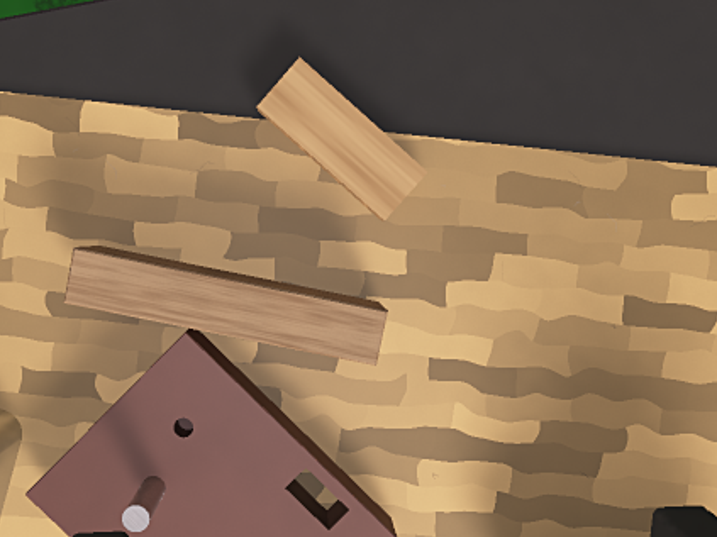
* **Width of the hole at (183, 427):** 1 centimeter
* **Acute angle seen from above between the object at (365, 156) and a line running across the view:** 42 deg
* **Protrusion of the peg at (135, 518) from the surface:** 4 centimeters
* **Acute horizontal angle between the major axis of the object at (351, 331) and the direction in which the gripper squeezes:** 13 deg
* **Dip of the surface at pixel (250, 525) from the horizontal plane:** 0 deg
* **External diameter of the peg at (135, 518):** 1 centimeter
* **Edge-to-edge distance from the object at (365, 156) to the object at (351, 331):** 4 centimeters
